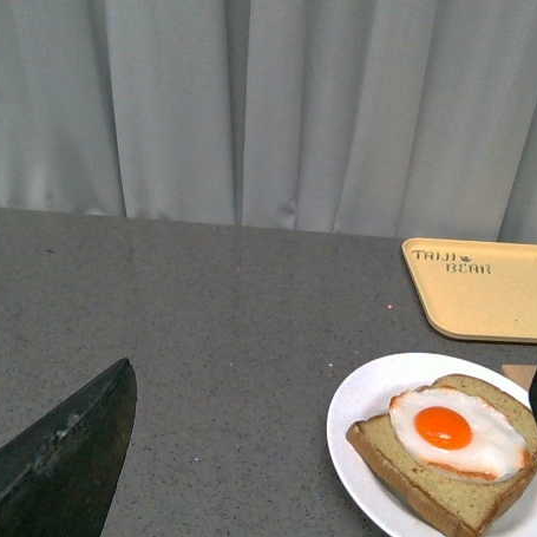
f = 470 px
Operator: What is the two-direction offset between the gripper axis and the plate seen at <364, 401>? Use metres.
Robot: Right by 0.059 metres; down by 0.227 metres
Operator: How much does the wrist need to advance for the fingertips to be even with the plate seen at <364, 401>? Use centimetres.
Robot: ~23.3 centimetres
